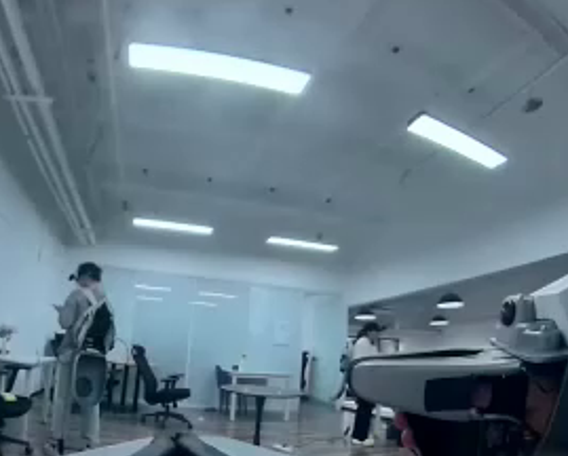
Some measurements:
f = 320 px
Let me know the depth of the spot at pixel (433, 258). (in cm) 519.1
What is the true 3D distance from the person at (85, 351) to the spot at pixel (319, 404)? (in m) 4.558
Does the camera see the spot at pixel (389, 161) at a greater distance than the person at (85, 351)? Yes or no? Yes
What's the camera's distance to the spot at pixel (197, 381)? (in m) 4.688
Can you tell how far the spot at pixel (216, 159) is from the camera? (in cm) 467.8
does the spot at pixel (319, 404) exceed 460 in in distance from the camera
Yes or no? No
